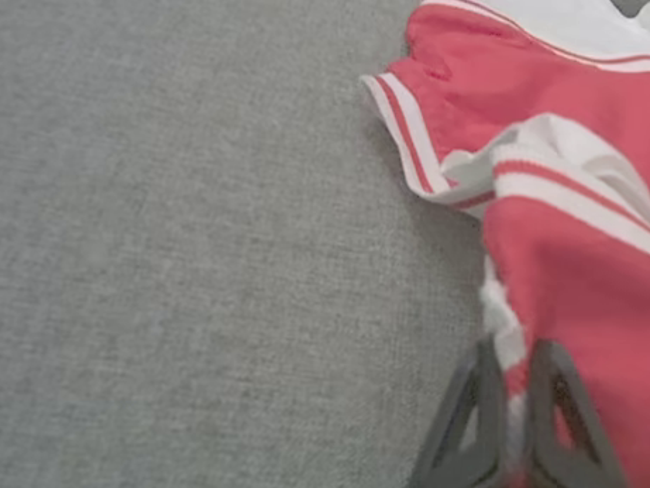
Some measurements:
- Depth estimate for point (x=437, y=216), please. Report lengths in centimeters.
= 19
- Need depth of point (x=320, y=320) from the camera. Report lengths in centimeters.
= 16
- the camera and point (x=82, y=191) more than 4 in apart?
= yes
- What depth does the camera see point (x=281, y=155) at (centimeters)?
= 20
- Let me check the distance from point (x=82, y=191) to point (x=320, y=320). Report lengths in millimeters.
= 64
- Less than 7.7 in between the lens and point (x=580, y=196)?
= yes
